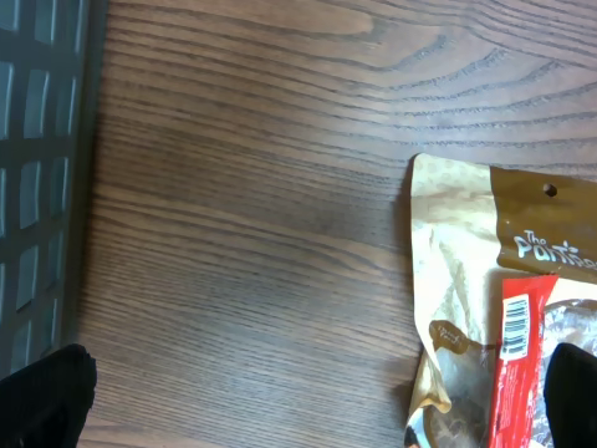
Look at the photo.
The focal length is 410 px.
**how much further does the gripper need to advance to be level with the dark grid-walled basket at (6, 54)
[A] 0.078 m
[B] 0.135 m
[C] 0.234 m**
A

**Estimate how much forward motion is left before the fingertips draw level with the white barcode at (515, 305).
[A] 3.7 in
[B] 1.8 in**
A

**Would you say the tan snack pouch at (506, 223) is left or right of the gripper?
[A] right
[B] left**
A

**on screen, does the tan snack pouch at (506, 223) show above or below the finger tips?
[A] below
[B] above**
B

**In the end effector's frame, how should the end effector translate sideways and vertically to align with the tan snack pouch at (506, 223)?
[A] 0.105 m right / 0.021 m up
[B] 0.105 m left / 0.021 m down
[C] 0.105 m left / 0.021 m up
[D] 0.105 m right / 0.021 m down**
D

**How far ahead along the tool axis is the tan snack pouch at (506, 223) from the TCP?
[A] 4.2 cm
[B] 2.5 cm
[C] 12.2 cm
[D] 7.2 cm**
C

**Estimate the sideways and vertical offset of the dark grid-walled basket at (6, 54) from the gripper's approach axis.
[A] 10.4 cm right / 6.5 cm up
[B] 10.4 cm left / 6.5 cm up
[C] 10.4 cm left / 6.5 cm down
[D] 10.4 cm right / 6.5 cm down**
B

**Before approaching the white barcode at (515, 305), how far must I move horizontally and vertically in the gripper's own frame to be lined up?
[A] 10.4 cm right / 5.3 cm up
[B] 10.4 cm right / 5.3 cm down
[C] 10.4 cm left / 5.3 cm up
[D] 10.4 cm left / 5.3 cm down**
B

